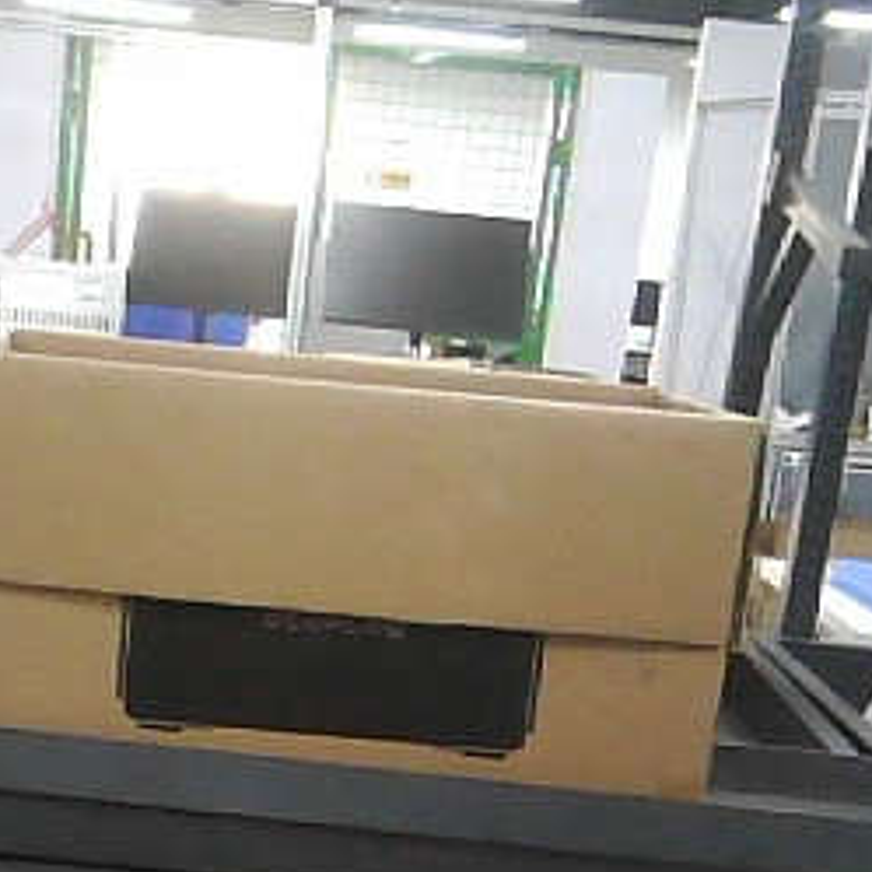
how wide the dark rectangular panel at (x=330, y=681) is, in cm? Around 7.4 cm.
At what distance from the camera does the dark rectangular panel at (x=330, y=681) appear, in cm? Around 101.9 cm.
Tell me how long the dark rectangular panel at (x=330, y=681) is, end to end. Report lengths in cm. Around 24.5 cm.
